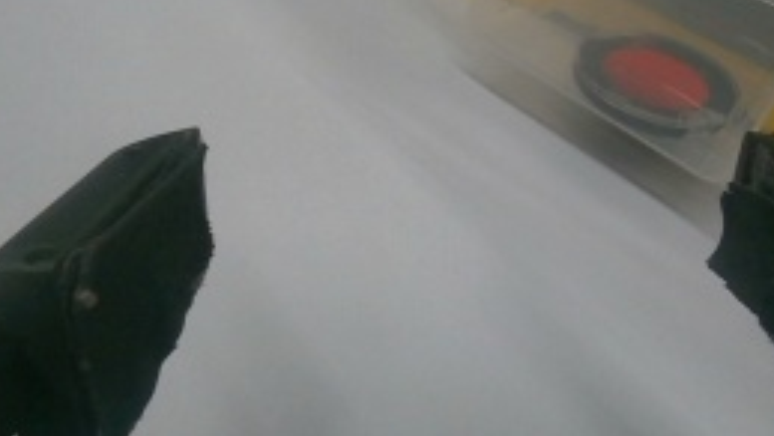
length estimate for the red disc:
35 mm
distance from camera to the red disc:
215 mm
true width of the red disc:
19 mm
